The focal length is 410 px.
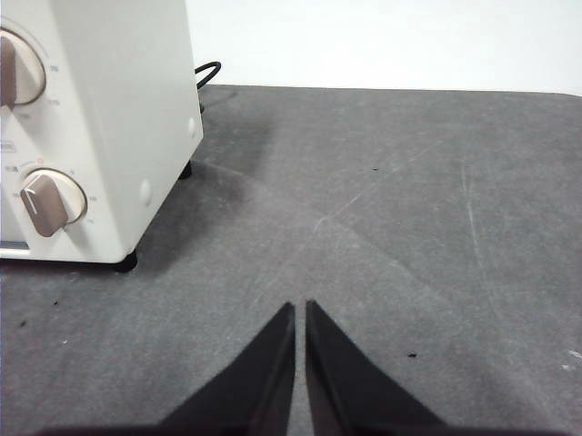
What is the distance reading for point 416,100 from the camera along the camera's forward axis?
0.640 meters

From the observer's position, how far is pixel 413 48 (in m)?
0.644

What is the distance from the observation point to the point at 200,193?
1.316 feet

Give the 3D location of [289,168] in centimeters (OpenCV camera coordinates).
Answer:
(-1.0, -5.3, 44.6)

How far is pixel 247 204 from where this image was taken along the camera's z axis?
1.263ft

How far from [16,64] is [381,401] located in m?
0.222

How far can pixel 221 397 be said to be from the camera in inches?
2.88

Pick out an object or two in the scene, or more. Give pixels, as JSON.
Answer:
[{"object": "black cord", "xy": [207, 74]}]

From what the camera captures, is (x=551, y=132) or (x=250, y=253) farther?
(x=551, y=132)

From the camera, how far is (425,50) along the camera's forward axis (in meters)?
0.644

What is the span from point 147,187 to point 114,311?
0.088 metres

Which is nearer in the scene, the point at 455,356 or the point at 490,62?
the point at 455,356

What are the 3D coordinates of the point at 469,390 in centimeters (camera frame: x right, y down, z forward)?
(9.5, 9.6, 22.8)

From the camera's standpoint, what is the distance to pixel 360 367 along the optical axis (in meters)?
0.083

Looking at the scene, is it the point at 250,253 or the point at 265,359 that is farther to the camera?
the point at 250,253

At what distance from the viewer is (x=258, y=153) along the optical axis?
478mm

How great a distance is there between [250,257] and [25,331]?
0.503ft

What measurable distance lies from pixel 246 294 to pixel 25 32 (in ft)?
0.639
